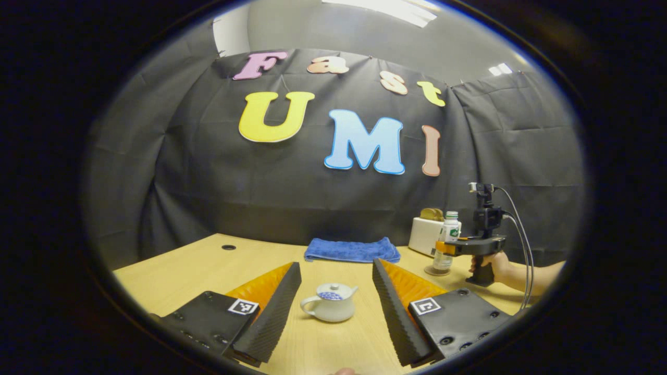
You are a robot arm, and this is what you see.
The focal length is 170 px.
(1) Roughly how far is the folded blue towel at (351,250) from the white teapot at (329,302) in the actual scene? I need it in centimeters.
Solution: Around 39.2cm.
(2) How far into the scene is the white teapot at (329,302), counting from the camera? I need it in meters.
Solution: Around 0.219m.
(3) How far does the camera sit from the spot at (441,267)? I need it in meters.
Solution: Around 0.369m.
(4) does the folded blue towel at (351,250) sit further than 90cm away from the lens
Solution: Nope.
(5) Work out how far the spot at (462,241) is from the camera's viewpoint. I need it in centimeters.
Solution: Around 31.6cm.
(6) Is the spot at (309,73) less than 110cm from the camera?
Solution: Yep.
